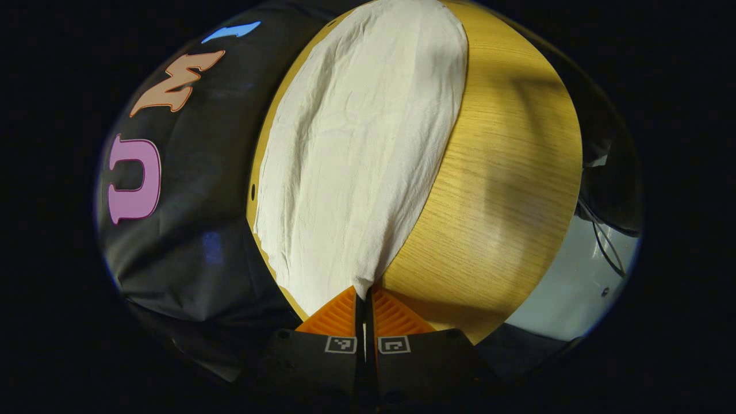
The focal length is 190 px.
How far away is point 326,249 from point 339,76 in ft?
0.760

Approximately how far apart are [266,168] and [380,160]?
1.101 ft

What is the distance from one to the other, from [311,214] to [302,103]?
16.0 cm

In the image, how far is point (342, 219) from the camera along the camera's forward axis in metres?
0.156

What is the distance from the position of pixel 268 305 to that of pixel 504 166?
0.882 m

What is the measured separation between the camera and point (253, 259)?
2.055 ft

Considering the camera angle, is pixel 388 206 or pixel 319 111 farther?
pixel 319 111

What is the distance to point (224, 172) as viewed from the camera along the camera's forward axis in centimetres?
49.7

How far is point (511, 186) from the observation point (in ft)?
0.224

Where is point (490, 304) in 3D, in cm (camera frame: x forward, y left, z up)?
(7.2, -6.9, -5.9)

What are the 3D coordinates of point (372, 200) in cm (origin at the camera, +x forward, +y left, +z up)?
(12.9, -0.4, 0.7)

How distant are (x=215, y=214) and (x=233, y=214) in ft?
0.253

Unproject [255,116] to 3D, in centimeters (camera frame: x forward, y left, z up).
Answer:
(50.0, 41.2, 39.2)

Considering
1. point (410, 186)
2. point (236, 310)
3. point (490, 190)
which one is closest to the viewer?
point (490, 190)

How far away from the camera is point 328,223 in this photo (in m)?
0.171

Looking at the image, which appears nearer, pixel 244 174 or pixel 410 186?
pixel 410 186

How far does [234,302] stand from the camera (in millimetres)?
526

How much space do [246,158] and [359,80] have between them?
605 millimetres

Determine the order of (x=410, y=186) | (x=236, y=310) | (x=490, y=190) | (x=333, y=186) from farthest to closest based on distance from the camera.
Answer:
1. (x=236, y=310)
2. (x=333, y=186)
3. (x=410, y=186)
4. (x=490, y=190)

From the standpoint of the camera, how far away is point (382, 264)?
0.124 meters

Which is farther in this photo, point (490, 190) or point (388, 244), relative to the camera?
point (388, 244)

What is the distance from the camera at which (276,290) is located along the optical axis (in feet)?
2.253

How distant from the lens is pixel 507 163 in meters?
0.068
